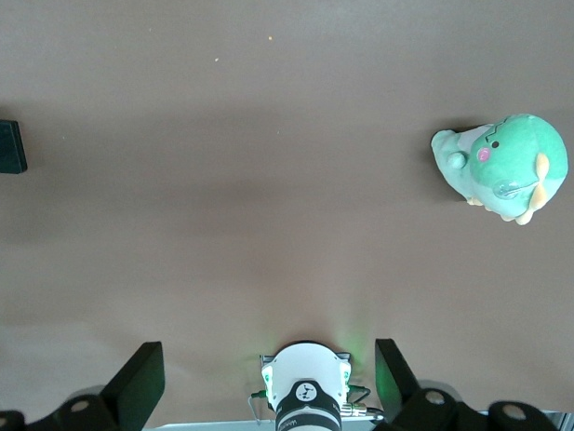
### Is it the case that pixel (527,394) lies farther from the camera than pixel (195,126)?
yep

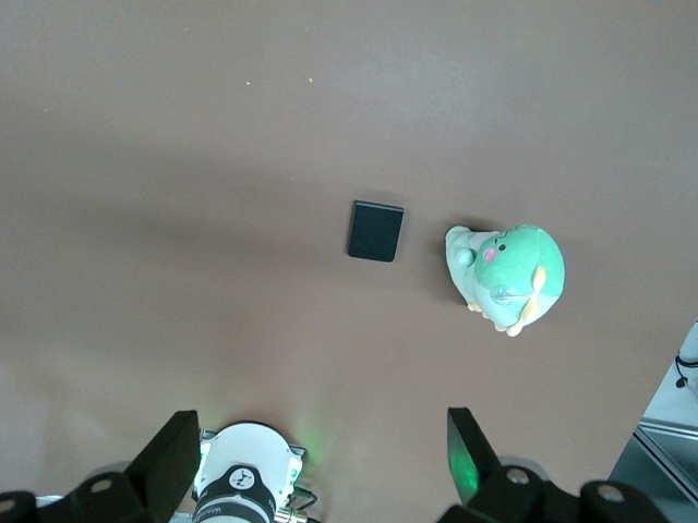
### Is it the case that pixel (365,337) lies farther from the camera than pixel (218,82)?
yep

